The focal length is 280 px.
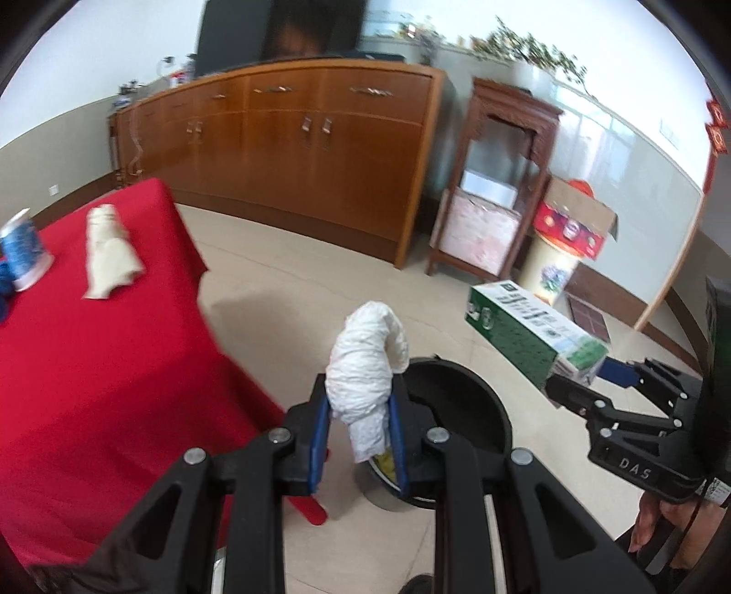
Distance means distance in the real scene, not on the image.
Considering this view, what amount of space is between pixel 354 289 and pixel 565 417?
820 millimetres

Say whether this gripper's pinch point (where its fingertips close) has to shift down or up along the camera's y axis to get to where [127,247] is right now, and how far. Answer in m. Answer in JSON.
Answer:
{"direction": "up", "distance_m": 0.092}

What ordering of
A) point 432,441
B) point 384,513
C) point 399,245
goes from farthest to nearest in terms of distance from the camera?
point 399,245, point 384,513, point 432,441

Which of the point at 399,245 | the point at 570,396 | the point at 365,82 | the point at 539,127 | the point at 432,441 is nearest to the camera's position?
the point at 432,441

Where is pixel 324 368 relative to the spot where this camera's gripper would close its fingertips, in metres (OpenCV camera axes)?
(-0.085, 0.106, 0.564)

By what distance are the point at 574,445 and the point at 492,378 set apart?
0.352m

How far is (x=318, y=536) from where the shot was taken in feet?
1.285

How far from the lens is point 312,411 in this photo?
0.293ft

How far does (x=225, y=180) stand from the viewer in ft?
3.772

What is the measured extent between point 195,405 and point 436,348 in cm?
72.8

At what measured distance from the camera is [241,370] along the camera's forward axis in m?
0.180

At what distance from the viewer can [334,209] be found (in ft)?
3.405

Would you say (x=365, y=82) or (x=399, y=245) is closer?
(x=365, y=82)

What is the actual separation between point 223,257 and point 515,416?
3.779 feet

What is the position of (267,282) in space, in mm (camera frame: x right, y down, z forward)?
(-311, -103, 925)

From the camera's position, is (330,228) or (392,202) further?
(330,228)

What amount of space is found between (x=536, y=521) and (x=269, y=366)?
0.691 m

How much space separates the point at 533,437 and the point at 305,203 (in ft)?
3.755

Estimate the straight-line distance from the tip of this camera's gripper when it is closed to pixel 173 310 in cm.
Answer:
13.4

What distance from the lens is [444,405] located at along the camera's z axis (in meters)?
0.476

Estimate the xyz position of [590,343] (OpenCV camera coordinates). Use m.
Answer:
(0.176, 0.024, 0.157)

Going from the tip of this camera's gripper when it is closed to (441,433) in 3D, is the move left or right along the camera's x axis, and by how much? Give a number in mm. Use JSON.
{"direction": "right", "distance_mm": 25}

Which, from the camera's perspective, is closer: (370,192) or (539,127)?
(539,127)

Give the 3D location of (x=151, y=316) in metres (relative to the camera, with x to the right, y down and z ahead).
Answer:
(-0.141, 0.003, 0.153)

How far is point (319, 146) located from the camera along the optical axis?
897 millimetres

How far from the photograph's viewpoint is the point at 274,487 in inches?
2.28

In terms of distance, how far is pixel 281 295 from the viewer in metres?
0.882
